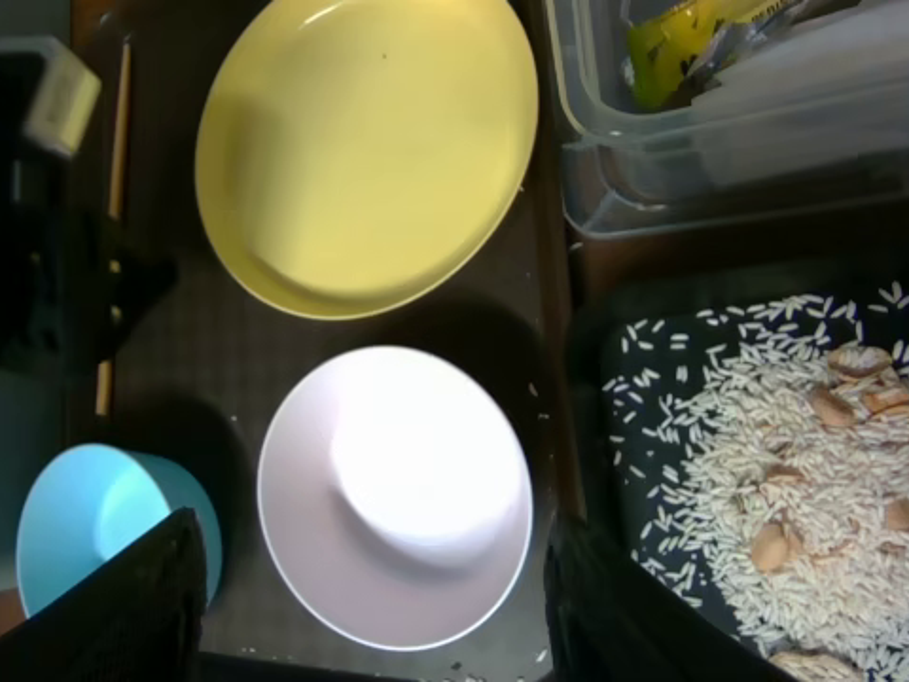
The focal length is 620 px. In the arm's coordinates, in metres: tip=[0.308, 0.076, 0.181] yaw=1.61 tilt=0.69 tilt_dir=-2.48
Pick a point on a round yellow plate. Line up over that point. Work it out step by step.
Round yellow plate: pixel (370, 124)
Going straight down, the gripper lands at: (558, 466)
Offset right in the image ≈ -0.087 m
Offset up in the image ≈ 0.169 m
Image right, in the arm's axes = (cos(yaw), sin(yaw)) = (cos(1.61), sin(1.61)) = (-0.039, 0.999)
Image up, in the arm's axes = (-sin(yaw), cos(yaw)) = (-0.999, -0.039)
Move = offset right × image right + offset up × image up = -0.087 × (-0.039, 0.999) + 0.169 × (-0.999, -0.039) = (-0.165, -0.094) m
New position = tip + move = (0.308, 0.076) + (-0.165, -0.094) = (0.143, -0.018) m
Distance to move = √((-0.165)² + (-0.094)²) = 0.190 m
Lined up to begin with (within 0.02 m)? 0.190 ≥ 0.02, so no
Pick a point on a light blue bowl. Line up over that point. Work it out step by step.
Light blue bowl: pixel (105, 491)
Going straight down, the gripper lands at: (558, 466)
Offset right in the image ≈ -0.253 m
Offset up in the image ≈ -0.025 m
Image right, in the arm's axes = (cos(yaw), sin(yaw)) = (cos(1.61), sin(1.61)) = (-0.039, 0.999)
Image up, in the arm's axes = (-sin(yaw), cos(yaw)) = (-0.999, -0.039)
Move = offset right × image right + offset up × image up = -0.253 × (-0.039, 0.999) + (-0.025) × (-0.999, -0.039) = (0.035, -0.252) m
New position = tip + move = (0.308, 0.076) + (0.035, -0.252) = (0.343, -0.176) m
Distance to move = √(0.035² + (-0.252)²) = 0.254 m
Lined up to begin with (within 0.02 m)? 0.254 ≥ 0.02, so no
